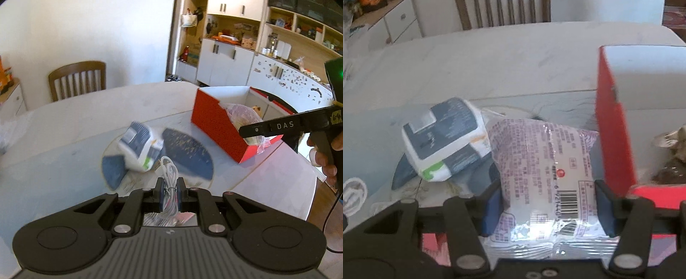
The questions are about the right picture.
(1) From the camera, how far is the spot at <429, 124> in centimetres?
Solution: Around 32.2 centimeters
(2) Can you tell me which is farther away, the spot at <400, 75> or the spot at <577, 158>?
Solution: The spot at <400, 75>
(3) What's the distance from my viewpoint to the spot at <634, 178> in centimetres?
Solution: Around 17.3 centimeters
